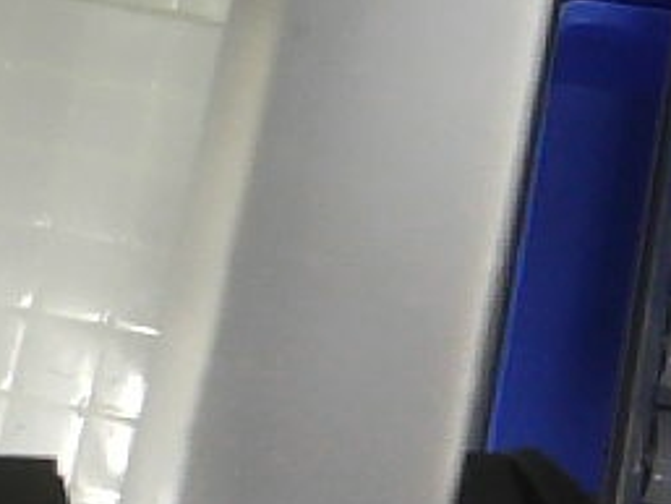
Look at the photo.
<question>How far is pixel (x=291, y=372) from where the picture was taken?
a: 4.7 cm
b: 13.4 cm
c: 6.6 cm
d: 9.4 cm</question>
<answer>d</answer>
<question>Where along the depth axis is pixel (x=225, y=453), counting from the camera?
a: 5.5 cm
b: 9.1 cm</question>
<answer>b</answer>
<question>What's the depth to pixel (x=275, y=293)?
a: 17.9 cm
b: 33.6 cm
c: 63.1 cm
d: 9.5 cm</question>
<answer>d</answer>
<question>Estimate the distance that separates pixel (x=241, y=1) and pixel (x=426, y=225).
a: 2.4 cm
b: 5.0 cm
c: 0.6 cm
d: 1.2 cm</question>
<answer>a</answer>
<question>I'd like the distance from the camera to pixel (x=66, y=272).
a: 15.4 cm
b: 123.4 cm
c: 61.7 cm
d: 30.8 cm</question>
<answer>d</answer>
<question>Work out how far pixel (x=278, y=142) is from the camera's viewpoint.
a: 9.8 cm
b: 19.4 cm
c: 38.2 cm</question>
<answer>a</answer>
